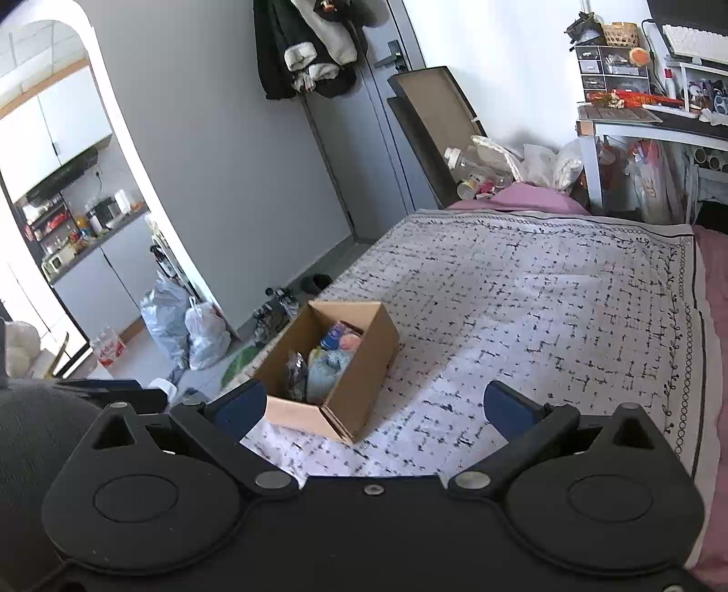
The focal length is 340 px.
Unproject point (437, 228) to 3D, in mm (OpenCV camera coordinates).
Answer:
(156, -175, 815)

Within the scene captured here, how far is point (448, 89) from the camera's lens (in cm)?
78.9

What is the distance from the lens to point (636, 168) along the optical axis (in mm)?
732

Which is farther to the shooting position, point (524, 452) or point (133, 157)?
point (133, 157)

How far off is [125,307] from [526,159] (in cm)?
264.4

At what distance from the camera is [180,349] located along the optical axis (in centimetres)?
151.7

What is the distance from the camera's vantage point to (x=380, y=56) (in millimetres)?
849

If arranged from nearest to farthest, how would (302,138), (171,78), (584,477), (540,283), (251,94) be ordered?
(584,477) < (540,283) < (171,78) < (251,94) < (302,138)

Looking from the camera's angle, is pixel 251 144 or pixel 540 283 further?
pixel 251 144

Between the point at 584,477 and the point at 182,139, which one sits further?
the point at 182,139

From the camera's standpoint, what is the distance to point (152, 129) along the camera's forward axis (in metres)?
0.93

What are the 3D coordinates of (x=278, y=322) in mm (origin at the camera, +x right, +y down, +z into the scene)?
(-434, 101, 1494)

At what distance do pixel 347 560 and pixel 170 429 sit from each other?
2.29 inches

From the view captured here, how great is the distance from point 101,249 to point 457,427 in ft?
8.57

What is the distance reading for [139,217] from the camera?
2046 mm

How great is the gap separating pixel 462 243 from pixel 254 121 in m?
1.03

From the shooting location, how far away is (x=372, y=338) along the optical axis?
0.47m

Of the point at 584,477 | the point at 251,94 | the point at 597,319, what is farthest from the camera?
the point at 251,94

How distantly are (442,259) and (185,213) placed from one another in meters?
1.01

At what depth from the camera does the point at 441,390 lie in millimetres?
444

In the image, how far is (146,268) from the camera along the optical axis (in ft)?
7.06

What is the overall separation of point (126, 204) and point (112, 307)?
79.0 centimetres

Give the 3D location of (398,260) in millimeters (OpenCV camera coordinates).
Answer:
(54, -89, 760)
